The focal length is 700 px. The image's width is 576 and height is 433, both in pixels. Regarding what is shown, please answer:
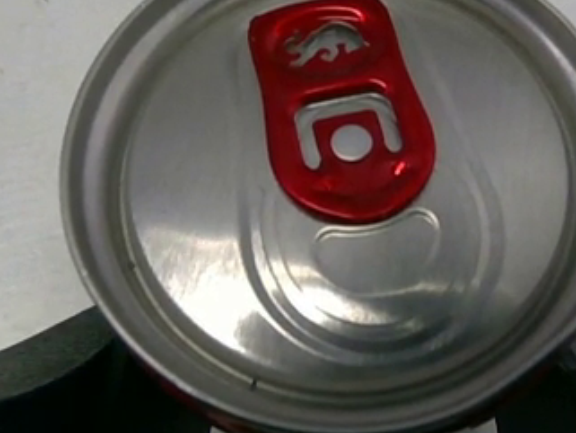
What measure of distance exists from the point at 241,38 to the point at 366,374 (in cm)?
4.6

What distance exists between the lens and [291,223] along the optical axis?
0.274 feet

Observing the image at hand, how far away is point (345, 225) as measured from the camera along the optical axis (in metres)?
0.082

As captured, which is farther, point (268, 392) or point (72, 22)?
point (72, 22)

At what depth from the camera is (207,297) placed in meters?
0.083

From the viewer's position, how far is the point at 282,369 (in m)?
0.079

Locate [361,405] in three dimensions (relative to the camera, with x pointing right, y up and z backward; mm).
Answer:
(8, -20, -77)

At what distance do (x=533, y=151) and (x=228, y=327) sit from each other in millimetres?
42

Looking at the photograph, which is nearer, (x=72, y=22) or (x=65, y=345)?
(x=65, y=345)

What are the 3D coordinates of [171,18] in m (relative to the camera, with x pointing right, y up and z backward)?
(-0.015, 0.026, -0.095)

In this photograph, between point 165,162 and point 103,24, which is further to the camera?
point 103,24

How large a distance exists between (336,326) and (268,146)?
0.075 ft

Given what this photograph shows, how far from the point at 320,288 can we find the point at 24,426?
0.105 feet

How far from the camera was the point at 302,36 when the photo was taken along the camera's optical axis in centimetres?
9.0

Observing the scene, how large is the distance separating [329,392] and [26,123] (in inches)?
5.93

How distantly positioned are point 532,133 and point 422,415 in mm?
36

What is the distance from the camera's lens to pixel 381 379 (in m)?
0.078

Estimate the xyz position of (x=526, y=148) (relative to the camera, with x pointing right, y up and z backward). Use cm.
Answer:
(3.0, 0.8, -8.4)

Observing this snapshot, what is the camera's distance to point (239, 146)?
3.46 inches

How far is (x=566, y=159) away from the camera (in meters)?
0.083

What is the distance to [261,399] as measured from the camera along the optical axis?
7.8 centimetres
